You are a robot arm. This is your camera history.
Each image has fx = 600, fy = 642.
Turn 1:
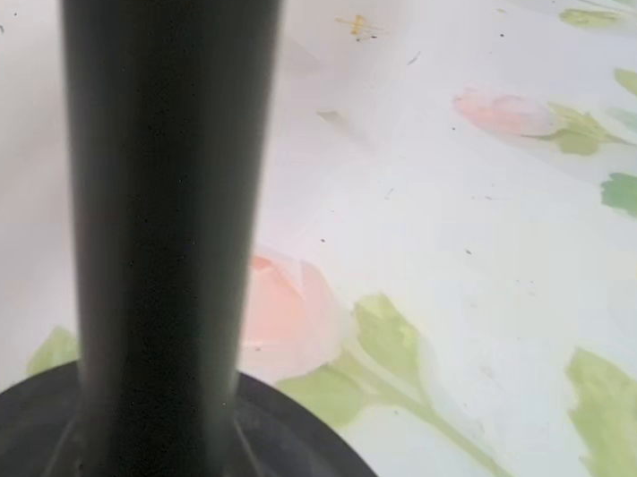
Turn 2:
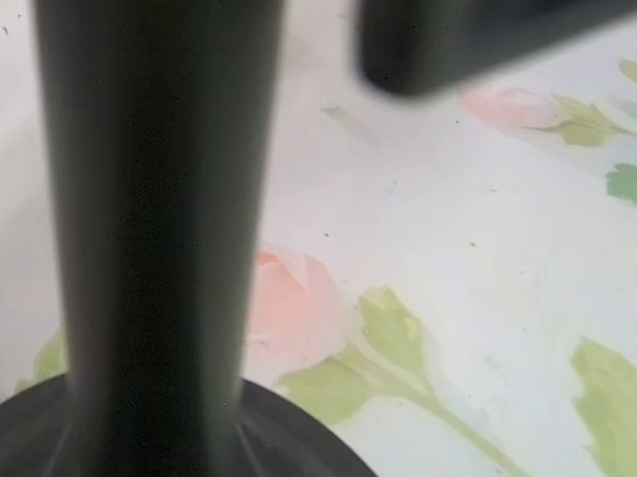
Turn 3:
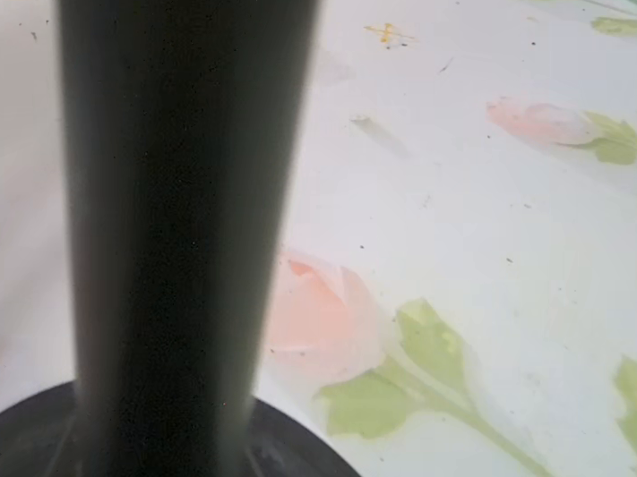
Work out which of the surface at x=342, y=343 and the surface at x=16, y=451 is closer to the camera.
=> The surface at x=16, y=451.
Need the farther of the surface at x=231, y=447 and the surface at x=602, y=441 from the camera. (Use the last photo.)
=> The surface at x=602, y=441.
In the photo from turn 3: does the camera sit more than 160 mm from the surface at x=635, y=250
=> Yes.
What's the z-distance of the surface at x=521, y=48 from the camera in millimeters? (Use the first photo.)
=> 347 mm.
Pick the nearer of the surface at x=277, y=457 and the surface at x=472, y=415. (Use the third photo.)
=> The surface at x=277, y=457.
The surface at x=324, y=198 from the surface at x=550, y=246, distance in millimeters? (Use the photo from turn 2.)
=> 73 mm.
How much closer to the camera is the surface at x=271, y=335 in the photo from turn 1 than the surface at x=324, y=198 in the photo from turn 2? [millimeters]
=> 46 mm.
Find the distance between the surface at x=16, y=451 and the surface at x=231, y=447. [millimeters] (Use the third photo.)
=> 90 mm.
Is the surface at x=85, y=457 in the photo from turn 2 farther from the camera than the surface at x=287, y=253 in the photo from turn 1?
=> No.
